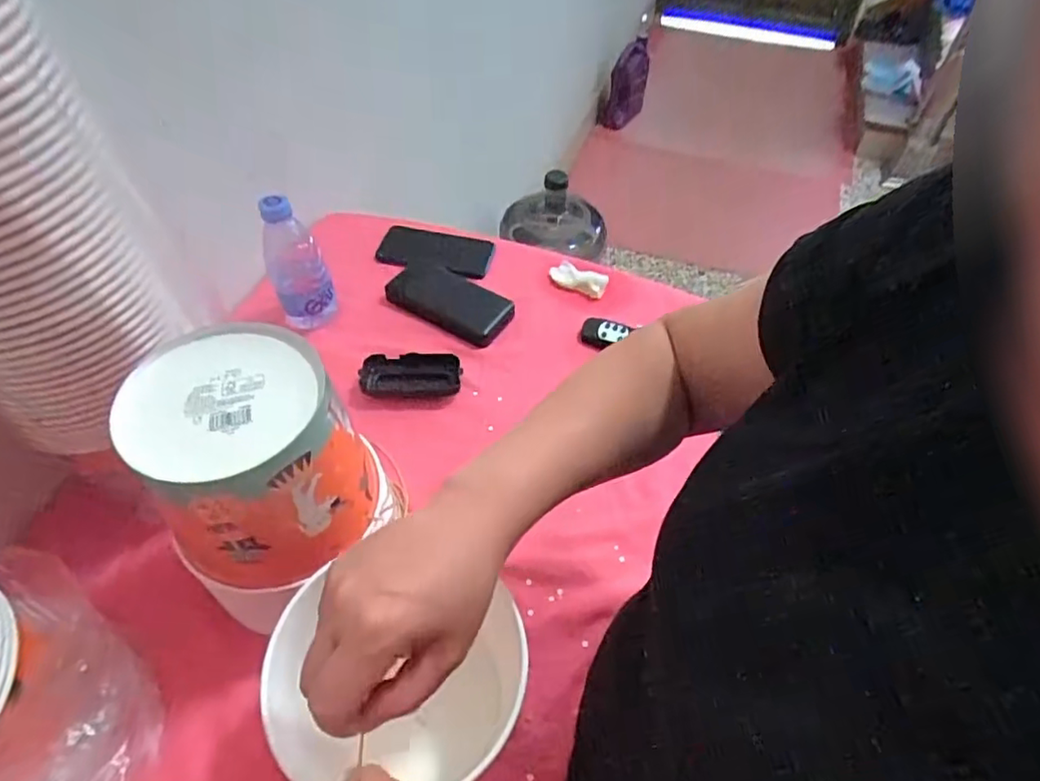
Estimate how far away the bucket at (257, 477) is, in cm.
44.6
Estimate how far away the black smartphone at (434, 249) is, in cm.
83.9
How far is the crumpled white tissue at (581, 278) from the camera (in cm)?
81.1
